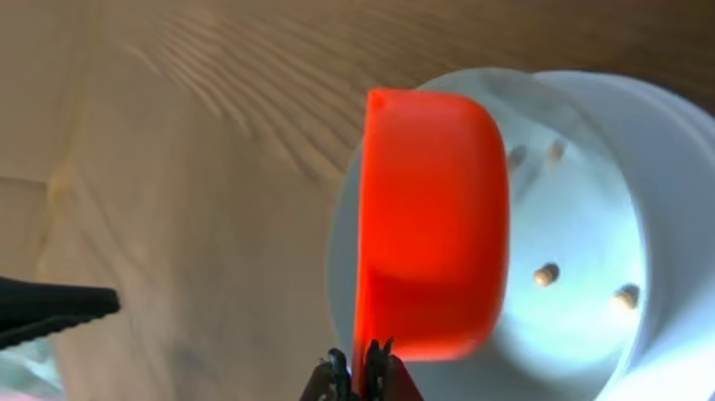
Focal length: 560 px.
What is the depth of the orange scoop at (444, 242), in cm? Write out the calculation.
Real span ~ 3.0 cm
Edges: (360, 239), (505, 245)
Span in the image = sqrt((505 - 360)**2 + (245 - 239)**2) = 145 px
Distance from the camera = focal length * real span / span in the image = 560 * 3.0 / 145 = 11.6 cm
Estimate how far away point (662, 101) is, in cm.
17.8
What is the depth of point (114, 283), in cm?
63.3
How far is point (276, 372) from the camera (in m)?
0.378
